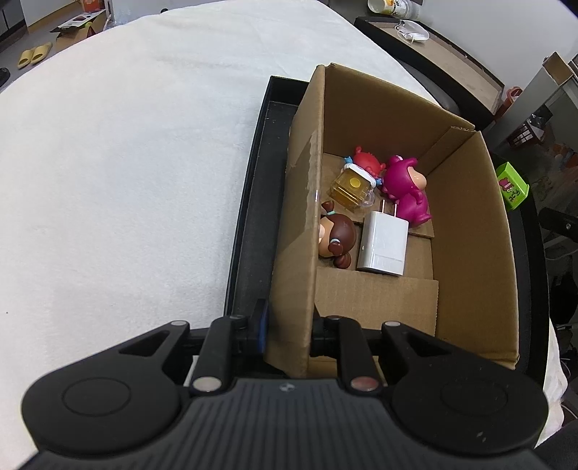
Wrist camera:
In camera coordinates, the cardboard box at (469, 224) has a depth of 18.7 cm.
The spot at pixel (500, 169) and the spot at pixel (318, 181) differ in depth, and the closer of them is the spot at pixel (318, 181).
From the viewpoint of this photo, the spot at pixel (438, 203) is 23.1 cm away.
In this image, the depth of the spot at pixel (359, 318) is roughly 19.1 cm.
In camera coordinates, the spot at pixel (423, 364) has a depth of 6.2 cm.
